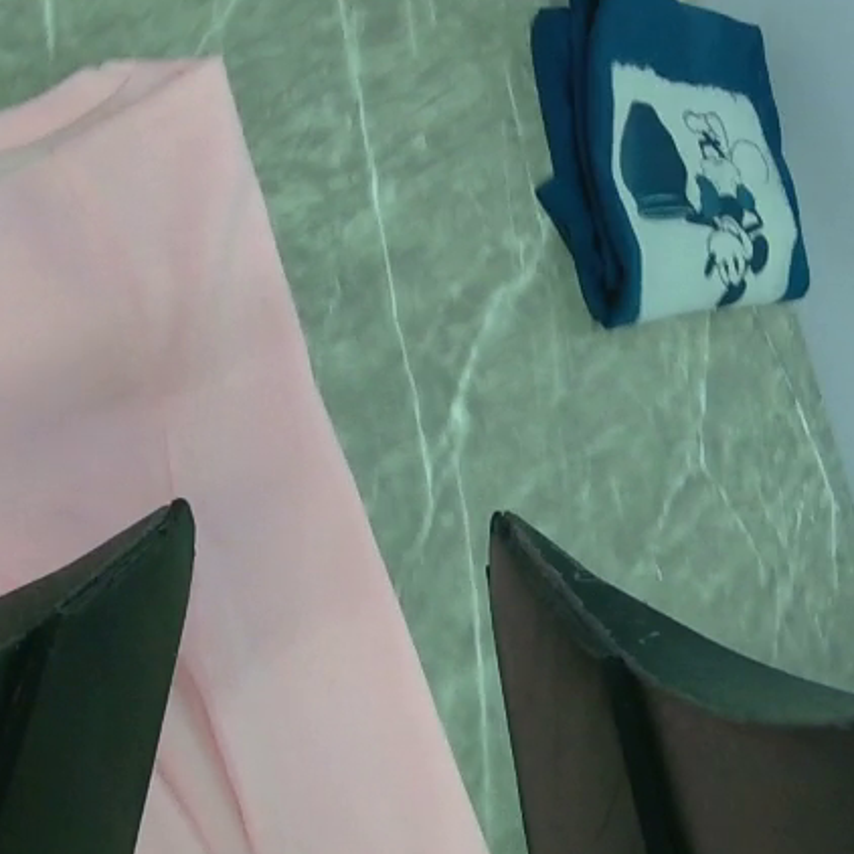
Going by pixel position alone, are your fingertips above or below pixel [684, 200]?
below
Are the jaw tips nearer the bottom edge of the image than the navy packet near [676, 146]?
yes
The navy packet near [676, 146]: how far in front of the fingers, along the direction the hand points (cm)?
37.6
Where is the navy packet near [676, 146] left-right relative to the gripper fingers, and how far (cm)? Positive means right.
+19.5
